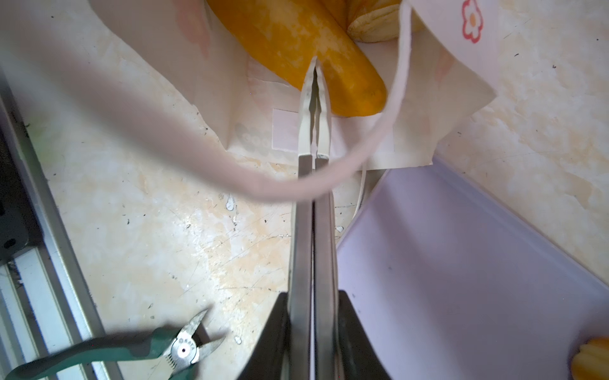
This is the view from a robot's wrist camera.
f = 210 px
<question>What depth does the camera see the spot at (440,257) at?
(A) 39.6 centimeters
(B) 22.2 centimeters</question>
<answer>B</answer>
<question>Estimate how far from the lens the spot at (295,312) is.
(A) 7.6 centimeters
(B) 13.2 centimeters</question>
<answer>A</answer>
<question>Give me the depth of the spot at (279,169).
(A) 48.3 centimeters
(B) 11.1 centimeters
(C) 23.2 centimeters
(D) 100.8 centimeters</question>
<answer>C</answer>
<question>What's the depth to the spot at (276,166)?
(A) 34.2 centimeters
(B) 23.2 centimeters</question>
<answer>B</answer>
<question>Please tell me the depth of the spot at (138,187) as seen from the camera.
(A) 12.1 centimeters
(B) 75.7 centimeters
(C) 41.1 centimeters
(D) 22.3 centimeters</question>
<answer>D</answer>
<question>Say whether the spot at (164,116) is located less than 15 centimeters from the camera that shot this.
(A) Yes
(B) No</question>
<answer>B</answer>
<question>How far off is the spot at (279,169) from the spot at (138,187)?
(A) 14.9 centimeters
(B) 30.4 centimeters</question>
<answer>A</answer>
